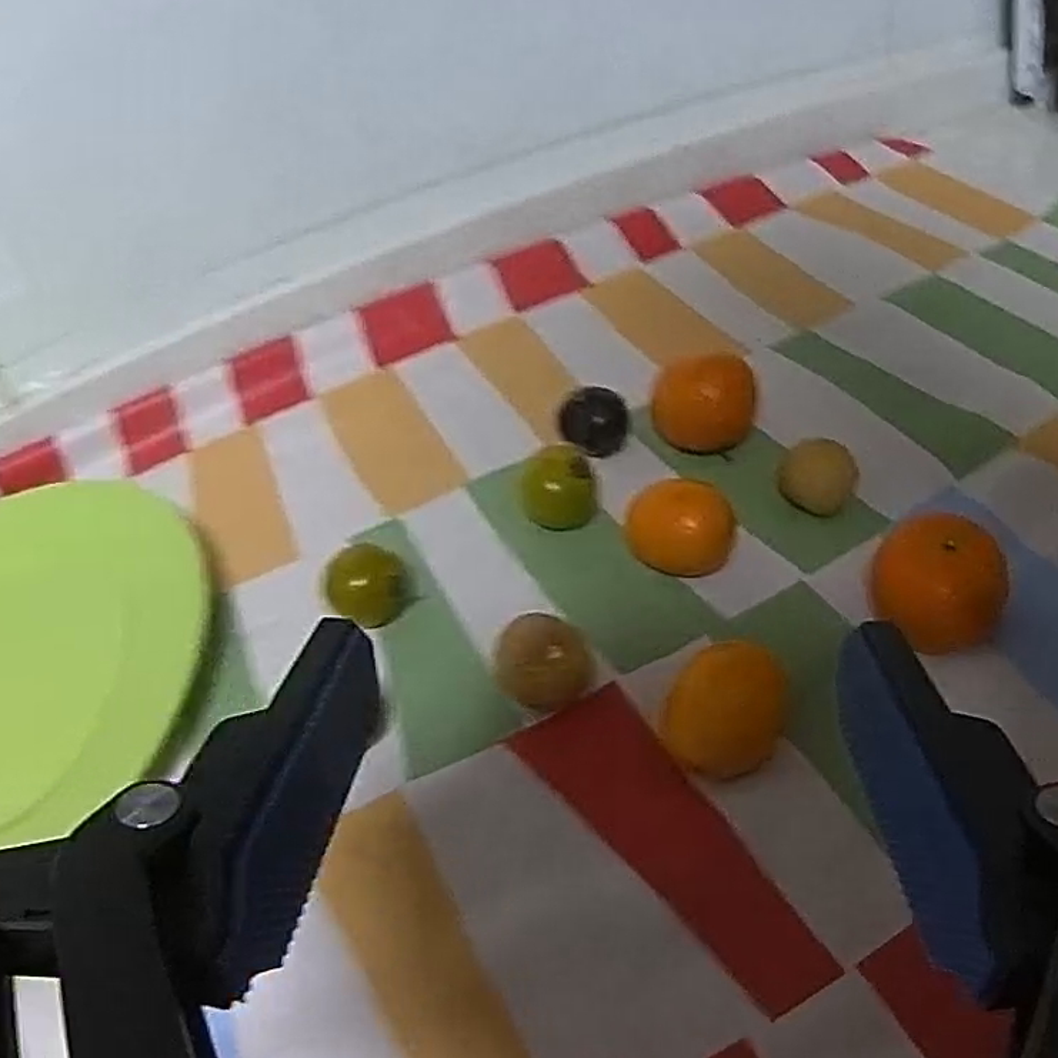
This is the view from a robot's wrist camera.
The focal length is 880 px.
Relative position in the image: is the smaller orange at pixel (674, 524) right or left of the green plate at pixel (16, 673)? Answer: right
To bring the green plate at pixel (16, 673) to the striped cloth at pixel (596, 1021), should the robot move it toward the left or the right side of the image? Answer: right
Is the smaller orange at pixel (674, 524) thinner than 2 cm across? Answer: no
